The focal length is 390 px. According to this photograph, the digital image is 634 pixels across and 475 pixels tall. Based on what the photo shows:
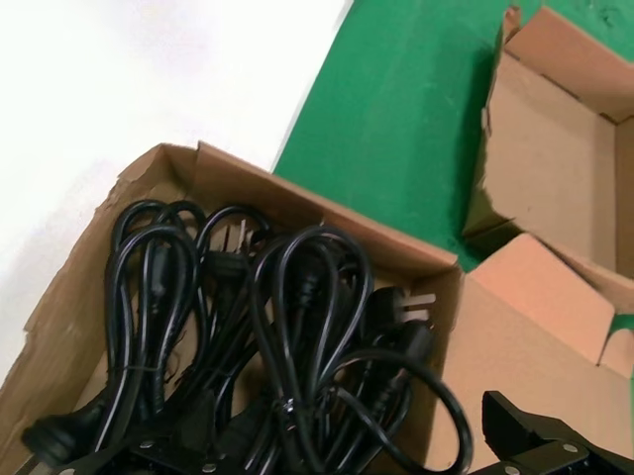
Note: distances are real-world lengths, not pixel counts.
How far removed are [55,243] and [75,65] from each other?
127mm

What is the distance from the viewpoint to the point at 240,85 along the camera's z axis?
0.30 metres

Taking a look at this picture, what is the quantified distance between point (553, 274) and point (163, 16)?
1.159ft

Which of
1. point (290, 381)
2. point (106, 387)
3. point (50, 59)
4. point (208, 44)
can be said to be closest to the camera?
point (290, 381)

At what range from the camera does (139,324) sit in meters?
0.20

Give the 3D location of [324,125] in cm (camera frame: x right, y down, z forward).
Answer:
(0.4, -9.3, 31.5)

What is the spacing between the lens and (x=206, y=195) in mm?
255

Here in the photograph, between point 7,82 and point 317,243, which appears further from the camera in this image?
point 7,82

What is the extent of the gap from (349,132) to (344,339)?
187 mm

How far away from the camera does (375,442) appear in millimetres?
202

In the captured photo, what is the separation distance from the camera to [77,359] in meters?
0.21

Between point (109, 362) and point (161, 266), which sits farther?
point (161, 266)

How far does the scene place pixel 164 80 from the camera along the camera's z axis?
0.927ft

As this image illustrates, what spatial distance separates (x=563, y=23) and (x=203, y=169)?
385mm

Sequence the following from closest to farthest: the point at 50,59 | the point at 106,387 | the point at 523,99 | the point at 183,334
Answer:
the point at 106,387
the point at 183,334
the point at 50,59
the point at 523,99

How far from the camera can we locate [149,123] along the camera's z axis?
0.27 meters

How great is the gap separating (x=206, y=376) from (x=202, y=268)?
0.06 m

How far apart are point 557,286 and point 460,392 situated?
4.65 inches

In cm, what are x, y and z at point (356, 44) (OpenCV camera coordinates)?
(3.4, -17.9, 35.2)

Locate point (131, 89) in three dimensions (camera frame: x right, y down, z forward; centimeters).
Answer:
(-13.3, -10.6, 27.2)

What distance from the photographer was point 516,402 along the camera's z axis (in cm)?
26.6

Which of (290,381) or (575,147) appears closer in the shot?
(290,381)

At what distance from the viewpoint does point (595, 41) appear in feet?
1.27
